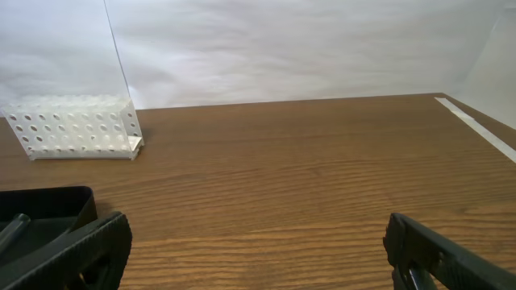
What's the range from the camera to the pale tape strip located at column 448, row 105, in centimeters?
60.5 cm.
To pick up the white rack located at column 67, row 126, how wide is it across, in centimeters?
10.4 cm.
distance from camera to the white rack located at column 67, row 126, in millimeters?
417 mm.
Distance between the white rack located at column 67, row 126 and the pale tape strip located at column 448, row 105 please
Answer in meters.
0.772 m.
